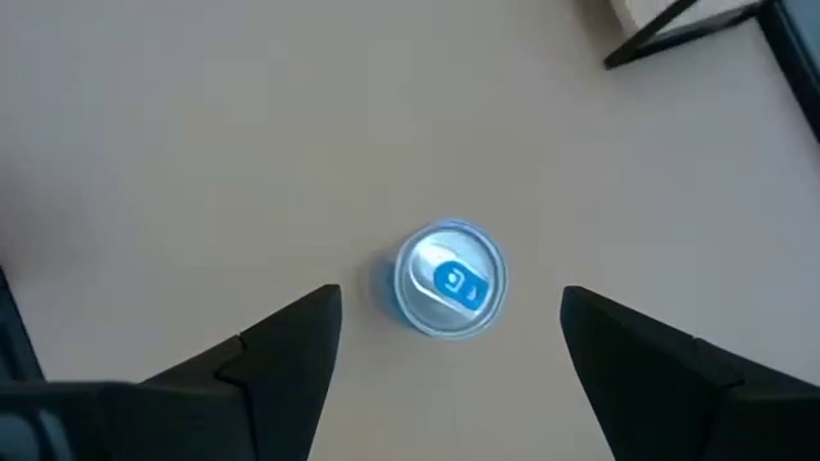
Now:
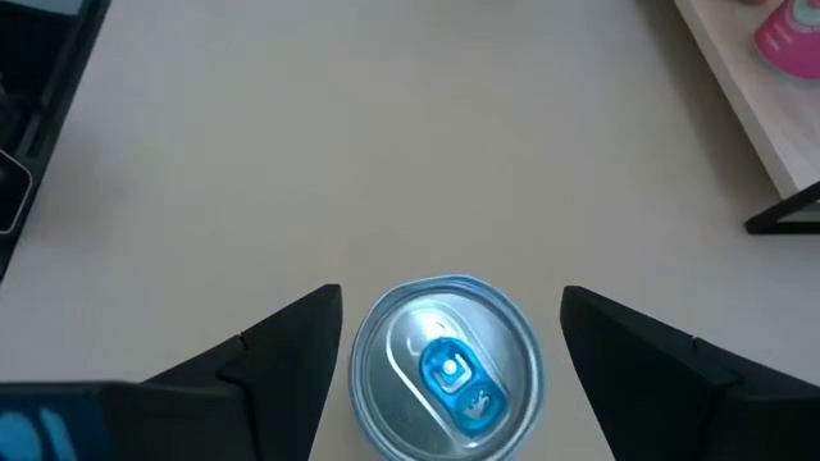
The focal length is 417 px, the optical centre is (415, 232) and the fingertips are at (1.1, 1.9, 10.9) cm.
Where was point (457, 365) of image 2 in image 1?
[456, 274]
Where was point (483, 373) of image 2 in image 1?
[472, 274]
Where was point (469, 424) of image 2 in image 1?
[470, 303]
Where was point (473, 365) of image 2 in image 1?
[465, 272]
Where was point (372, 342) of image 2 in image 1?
[402, 272]
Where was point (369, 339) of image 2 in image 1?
[400, 270]
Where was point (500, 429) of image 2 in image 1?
[490, 302]
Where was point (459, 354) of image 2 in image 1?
[455, 268]
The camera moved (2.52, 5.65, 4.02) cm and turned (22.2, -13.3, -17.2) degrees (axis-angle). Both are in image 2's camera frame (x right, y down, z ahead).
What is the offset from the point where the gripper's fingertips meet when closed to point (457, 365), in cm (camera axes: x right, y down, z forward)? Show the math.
Match in image 1: (456, 274)
Lens distortion: small
Without the rotation = (456, 274) rotated by (-22.2, 13.3, 17.2) degrees = (525, 488)
Disparity in y = 488 - 365 = 123 px
Pixels from centre = 488 - 232 = 256 px
Depth = (focal length · move down - pixels from centre · move ahead) / disparity = (417 · 5.65 - 256 · 4.02) / 123 = (2356.05 - 1029.12) / 123 = 1326.93 / 123 = 10.8 cm
Right of the camera = (x - centre x) · depth / focal length = (457 - 415) · 10.8 / 417 = 1.1 cm
Down from the camera = (y - centre y) · depth / focal length = (365 - 232) · 10.8 / 417 = 3.4 cm
Offset = (right, down, depth) - fingertips = (1.1, 3.4, 10.8) - (1.1, 1.9, 10.9) = (0.0, 1.5, -0.1) cm
Between the fingers? maybe
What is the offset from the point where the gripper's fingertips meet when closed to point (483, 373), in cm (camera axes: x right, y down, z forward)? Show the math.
Match in image 1: (472, 274)
Lens distortion: small
Without the rotation = (472, 274) rotated by (-22.2, 13.3, 17.2) degrees = (545, 496)
Disparity in y = 496 - 373 = 123 px
Pixels from centre = 496 - 232 = 264 px
Depth = (focal length · move down - pixels from centre · move ahead) / disparity = (417 · 5.65 - 264 · 4.02) / 123 = (2356.05 - 1061.28) / 123 = 1294.77 / 123 = 10.5 cm
Right of the camera = (x - centre x) · depth / focal length = (483 - 415) · 10.5 / 417 = 1.7 cm
Down from the camera = (y - centre y) · depth / focal length = (373 - 232) · 10.5 / 417 = 3.6 cm
Offset = (right, down, depth) - fingertips = (1.7, 3.6, 10.5) - (1.1, 1.9, 10.9) = (0.6, 1.7, -0.4) cm
Between the fingers? maybe
